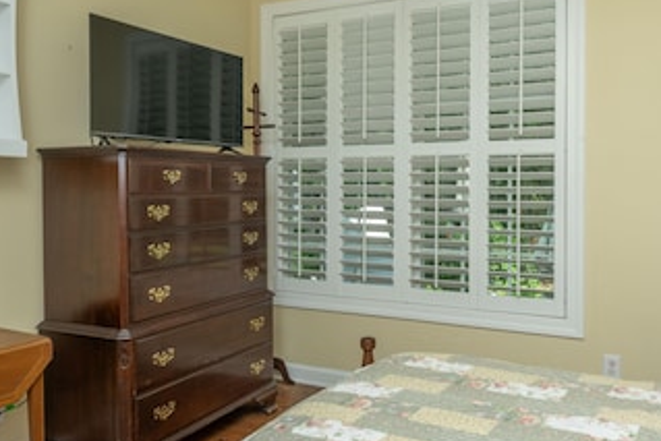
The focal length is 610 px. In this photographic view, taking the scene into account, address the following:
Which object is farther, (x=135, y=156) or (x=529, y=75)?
(x=529, y=75)

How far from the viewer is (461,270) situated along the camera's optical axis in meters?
3.32

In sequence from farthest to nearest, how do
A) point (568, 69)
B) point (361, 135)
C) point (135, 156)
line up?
point (361, 135), point (568, 69), point (135, 156)

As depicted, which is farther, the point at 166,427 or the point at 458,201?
the point at 458,201

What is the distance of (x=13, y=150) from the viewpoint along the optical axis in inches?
95.8

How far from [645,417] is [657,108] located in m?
1.82

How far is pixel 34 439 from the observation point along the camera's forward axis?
7.56 feet

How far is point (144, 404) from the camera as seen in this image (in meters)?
2.59

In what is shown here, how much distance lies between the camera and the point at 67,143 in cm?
289

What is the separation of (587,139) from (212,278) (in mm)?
1982

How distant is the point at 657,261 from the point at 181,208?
226 cm

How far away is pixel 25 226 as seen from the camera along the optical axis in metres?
2.70

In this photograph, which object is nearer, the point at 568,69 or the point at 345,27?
the point at 568,69

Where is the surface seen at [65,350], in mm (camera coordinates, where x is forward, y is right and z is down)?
(2655, -1100, 545)

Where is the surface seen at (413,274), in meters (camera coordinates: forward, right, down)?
(3.48, 0.48, 0.31)

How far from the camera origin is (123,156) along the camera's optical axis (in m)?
2.50

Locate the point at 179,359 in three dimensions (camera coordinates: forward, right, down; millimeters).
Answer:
(2771, -660, 614)

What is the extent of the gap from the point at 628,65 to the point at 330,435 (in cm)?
240

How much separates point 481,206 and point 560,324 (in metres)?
0.74

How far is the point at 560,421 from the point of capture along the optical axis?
5.05 feet

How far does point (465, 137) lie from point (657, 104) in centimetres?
96

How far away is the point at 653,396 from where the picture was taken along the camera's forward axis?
1.70m

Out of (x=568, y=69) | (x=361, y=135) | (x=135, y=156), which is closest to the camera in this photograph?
(x=135, y=156)
